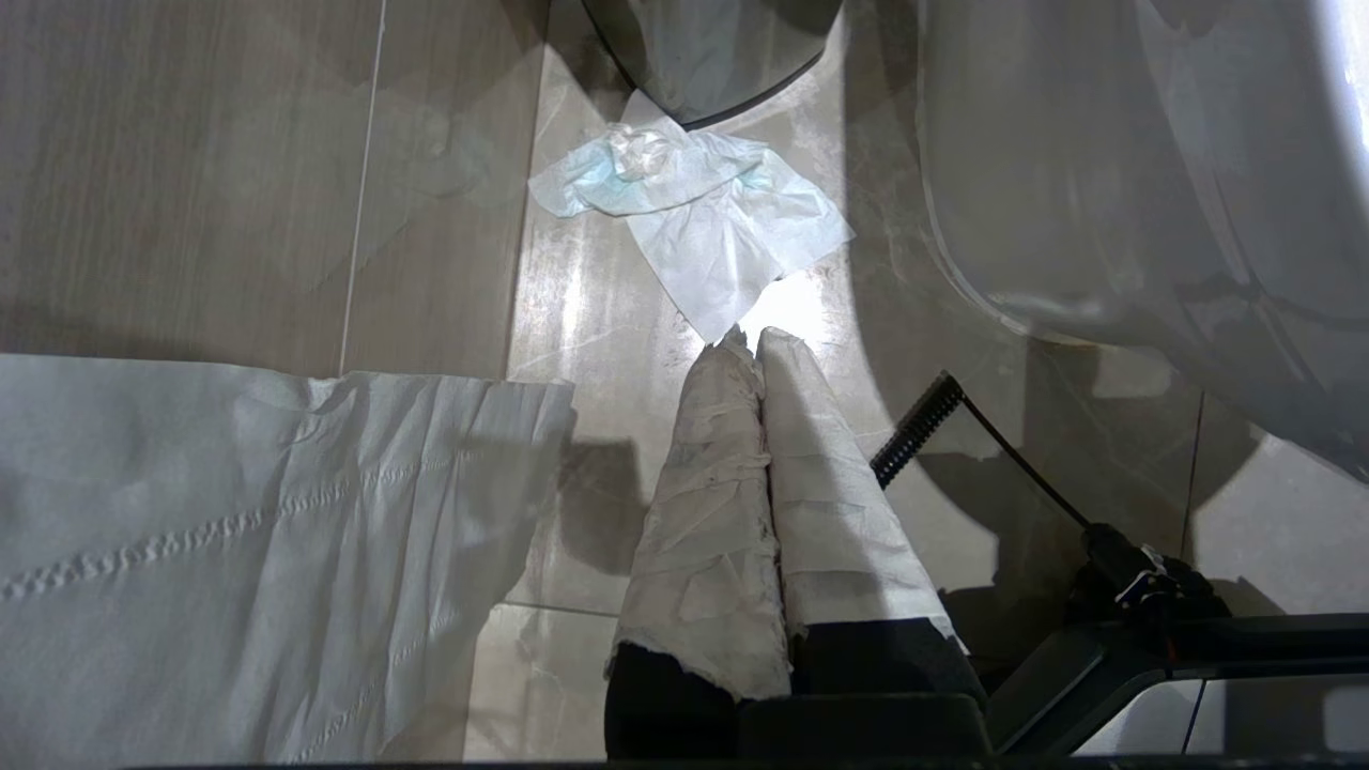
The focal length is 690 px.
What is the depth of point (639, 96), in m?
0.589
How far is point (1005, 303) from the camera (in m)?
0.583
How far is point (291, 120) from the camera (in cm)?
28.8
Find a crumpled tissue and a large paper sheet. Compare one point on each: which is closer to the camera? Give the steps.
Crumpled tissue: at (694, 224), depth ≈ 60.5 cm
Large paper sheet: at (267, 535), depth ≈ 11.6 cm
Depths: 11.6 < 60.5
Closer: large paper sheet
